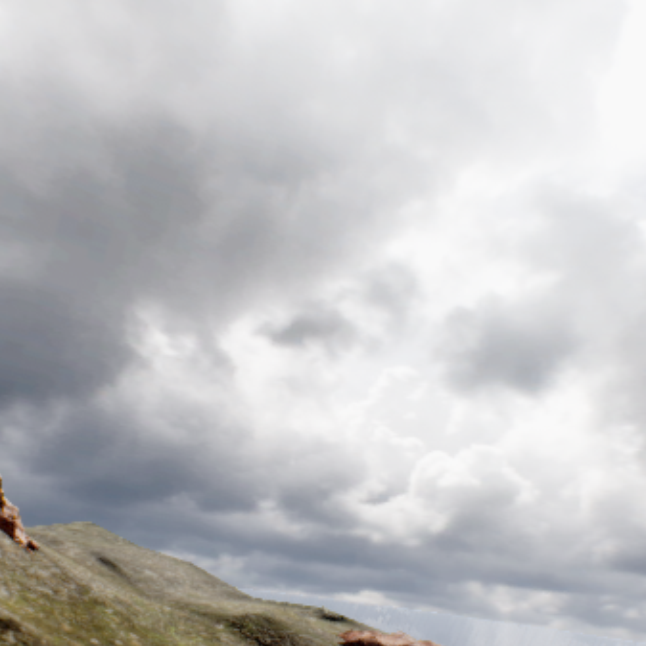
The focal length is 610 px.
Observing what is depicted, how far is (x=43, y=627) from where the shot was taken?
54.4 m

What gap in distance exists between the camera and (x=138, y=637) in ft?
200

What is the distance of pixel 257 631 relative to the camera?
7304cm

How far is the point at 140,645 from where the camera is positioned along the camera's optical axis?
58959 mm

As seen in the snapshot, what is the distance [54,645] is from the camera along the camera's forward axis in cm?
5185

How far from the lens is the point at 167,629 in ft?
218

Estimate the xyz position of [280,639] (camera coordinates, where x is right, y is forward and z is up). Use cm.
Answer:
(-544, 7204, -4068)

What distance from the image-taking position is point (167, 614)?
7104 centimetres

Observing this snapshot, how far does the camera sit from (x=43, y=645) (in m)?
50.8

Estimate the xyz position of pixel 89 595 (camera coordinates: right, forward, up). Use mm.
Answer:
(-27723, 66431, -32425)

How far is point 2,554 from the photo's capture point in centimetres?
6652
